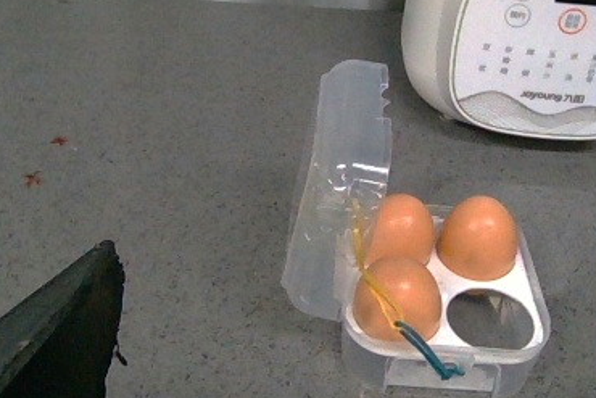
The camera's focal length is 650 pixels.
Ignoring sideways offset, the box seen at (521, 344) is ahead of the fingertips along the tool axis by 13.2 centimetres.
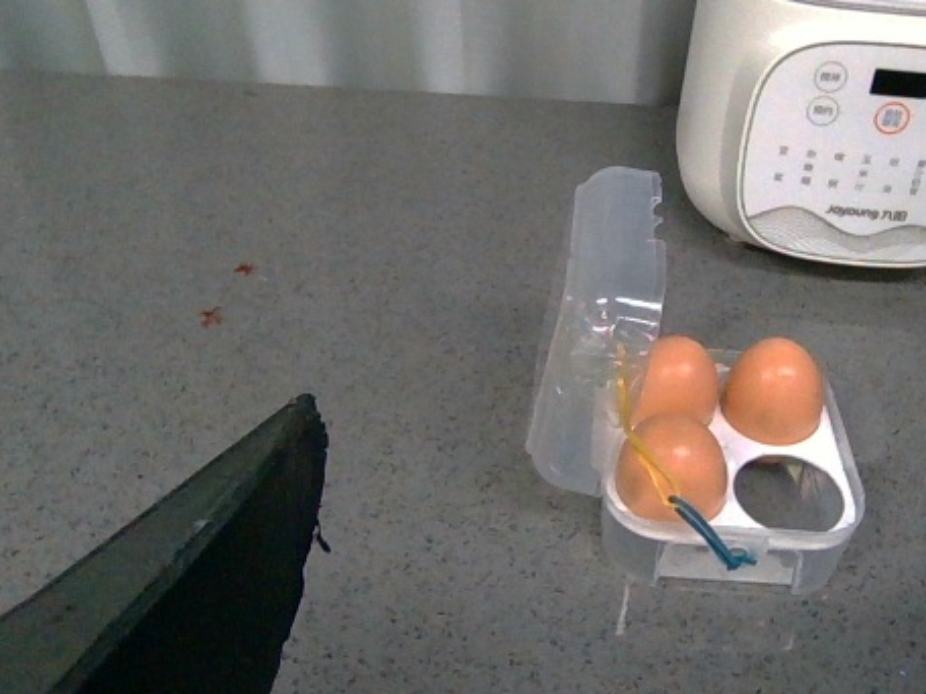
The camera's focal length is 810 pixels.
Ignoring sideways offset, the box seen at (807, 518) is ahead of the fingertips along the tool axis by 13.9 centimetres.
